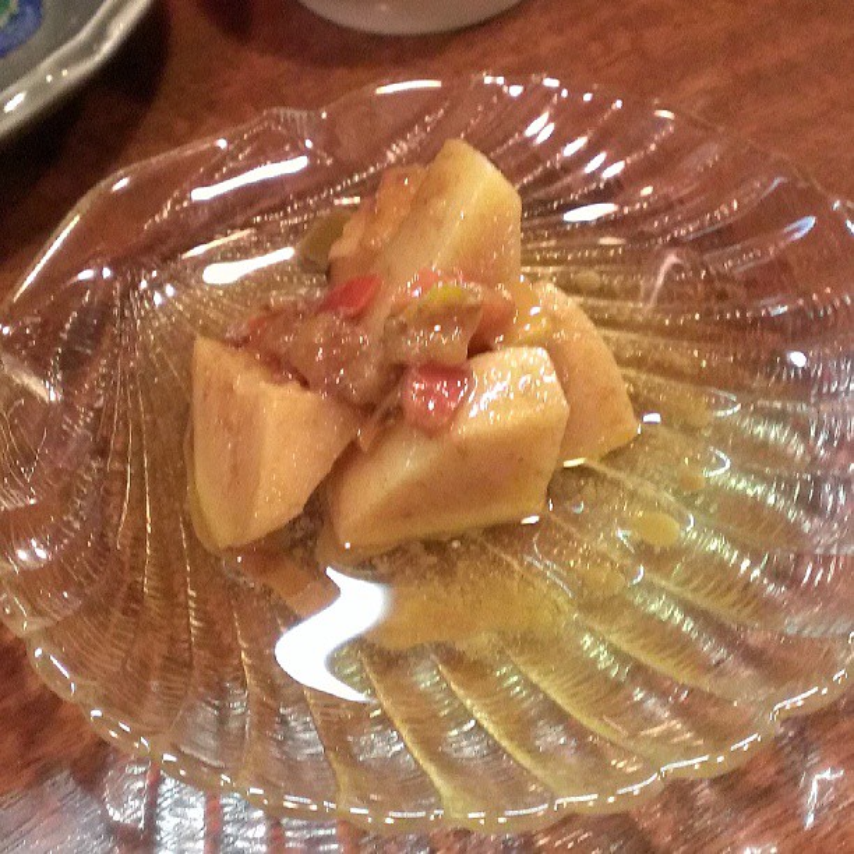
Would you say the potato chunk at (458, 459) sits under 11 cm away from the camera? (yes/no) No
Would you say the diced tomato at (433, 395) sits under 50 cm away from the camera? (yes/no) Yes
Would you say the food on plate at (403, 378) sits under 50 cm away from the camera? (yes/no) Yes
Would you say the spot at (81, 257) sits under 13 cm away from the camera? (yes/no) No
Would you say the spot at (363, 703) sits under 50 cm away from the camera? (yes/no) Yes
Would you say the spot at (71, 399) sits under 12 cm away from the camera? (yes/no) No
